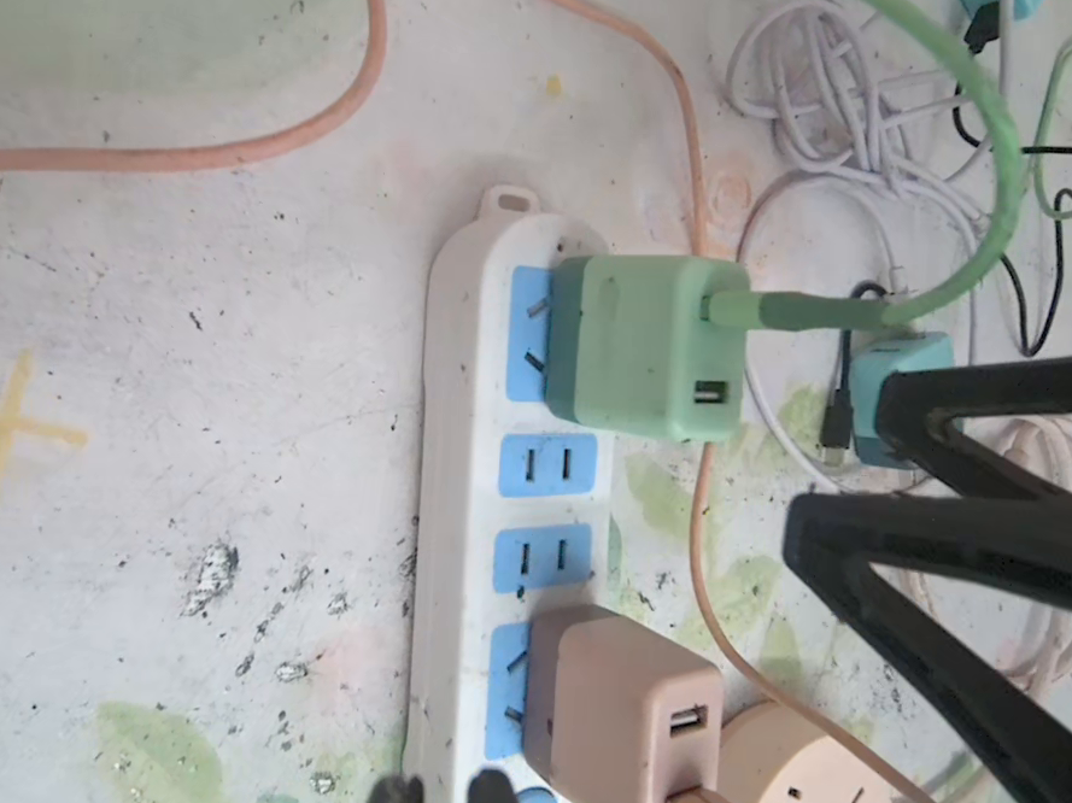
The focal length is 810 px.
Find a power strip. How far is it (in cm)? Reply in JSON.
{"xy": [517, 472], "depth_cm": 21.6}
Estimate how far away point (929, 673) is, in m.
0.141
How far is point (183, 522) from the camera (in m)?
0.201
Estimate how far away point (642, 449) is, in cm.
28.1
